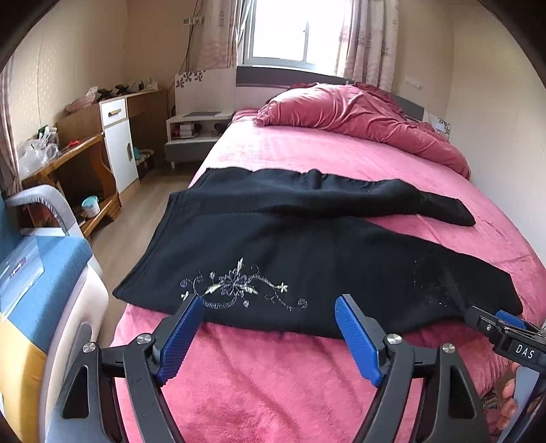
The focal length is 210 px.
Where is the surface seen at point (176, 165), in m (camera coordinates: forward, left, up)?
(1.637, 0.807, 0.631)

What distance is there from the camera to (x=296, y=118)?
3.109ft

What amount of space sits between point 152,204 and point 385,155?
135.2 centimetres

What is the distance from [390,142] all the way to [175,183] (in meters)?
1.458

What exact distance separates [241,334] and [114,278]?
2.793 feet

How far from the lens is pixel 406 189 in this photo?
392mm

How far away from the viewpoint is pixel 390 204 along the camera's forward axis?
37.6 centimetres

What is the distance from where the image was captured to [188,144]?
1401mm

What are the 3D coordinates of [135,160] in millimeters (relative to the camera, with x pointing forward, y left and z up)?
(1235, 974, 565)

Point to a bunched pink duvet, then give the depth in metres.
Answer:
[358, 116], 0.942 metres

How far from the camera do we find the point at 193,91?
1.384 m

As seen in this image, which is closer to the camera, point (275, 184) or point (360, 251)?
point (360, 251)

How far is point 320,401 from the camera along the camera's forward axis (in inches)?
6.08

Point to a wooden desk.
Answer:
(68,160)

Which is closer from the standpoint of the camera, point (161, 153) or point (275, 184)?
point (275, 184)

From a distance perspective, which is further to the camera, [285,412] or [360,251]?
[360,251]

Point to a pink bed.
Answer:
(256, 392)

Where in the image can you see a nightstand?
(195,133)

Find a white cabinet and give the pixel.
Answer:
(119, 143)

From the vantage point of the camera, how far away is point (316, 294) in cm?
24.4

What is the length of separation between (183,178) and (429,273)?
62.74 inches

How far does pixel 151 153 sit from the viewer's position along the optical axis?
151.9cm
